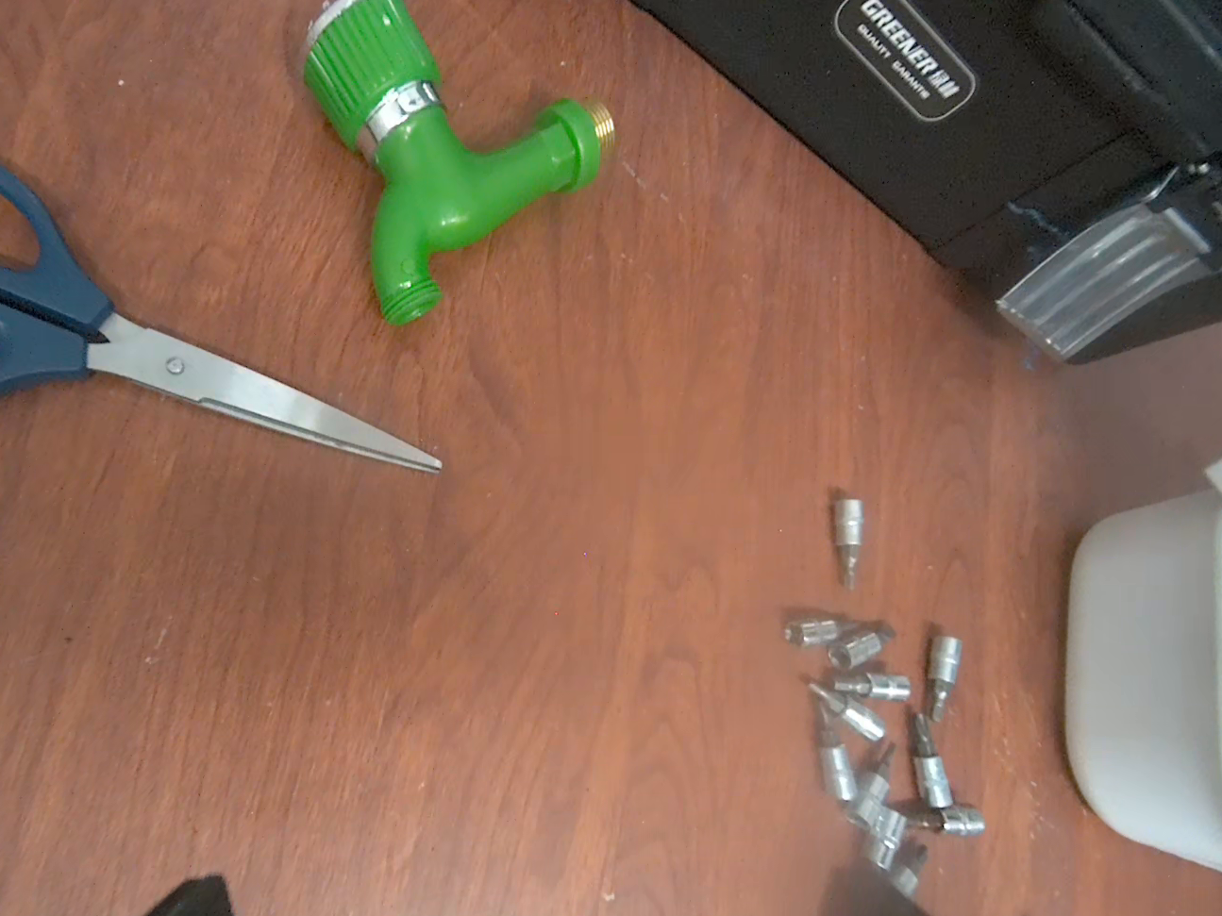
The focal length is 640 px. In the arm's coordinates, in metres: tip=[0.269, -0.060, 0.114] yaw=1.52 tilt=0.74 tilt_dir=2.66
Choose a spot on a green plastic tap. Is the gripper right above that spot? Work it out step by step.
Green plastic tap: at (455, 175)
Going straight down, the gripper lands at: (411, 782)
Error right in the picture ≈ 0.003 m
Error up in the picture ≈ 0.172 m
Picture right, in the arm's axes = (cos(yaw), sin(yaw)) = (cos(1.52), sin(1.52)) = (0.051, 0.999)
Picture up, in the arm's axes = (-sin(yaw), cos(yaw)) = (-0.999, 0.051)
Move = error right · picture right + error up · picture up = 0.003 · (0.051, 0.999) + 0.172 · (-0.999, 0.051) = (-0.172, 0.012) m
Target = tip + move = (0.269, -0.060) + (-0.172, 0.012) = (0.097, -0.048) m
Distance to move = √((-0.172)² + 0.012²) = 0.172 m
Lined up (within 0.02 m)? 0.172 ≥ 0.02, so no
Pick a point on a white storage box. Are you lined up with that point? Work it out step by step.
White storage box: at (1142, 696)
Going straight down, the gripper lands at: (411, 782)
Error right in the picture ≈ 0.291 m
Error up in the picture ≈ 0.020 m
Picture right, in the arm's axes = (cos(yaw), sin(yaw)) = (cos(1.52), sin(1.52)) = (0.051, 0.999)
Picture up, in the arm's axes = (-sin(yaw), cos(yaw)) = (-0.999, 0.051)
Move = error right · picture right + error up · picture up = 0.291 · (0.051, 0.999) + 0.020 · (-0.999, 0.051) = (-0.005, 0.292) m
Target = tip + move = (0.269, -0.060) + (-0.005, 0.292) = (0.264, 0.232) m
Distance to move = √((-0.005)² + 0.292²) = 0.292 m
Lined up (within 0.02 m)? 0.292 ≥ 0.02, so no
